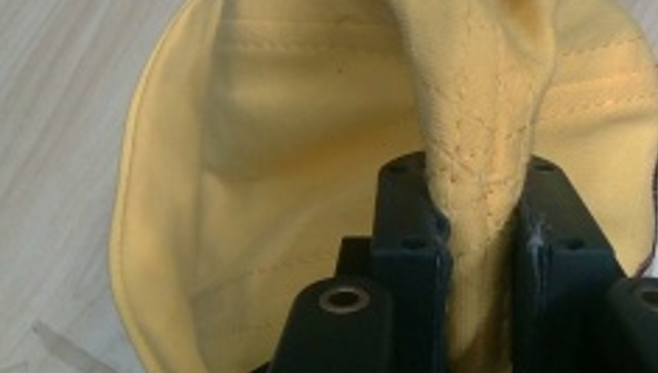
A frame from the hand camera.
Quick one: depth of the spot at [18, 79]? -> 358 millimetres
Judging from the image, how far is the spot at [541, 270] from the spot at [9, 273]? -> 325 millimetres
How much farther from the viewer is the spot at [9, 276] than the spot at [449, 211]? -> 248 millimetres
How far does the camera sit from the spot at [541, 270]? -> 77 millimetres
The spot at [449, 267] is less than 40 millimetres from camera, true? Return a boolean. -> false
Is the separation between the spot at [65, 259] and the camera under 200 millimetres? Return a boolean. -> false
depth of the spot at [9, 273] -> 337 millimetres
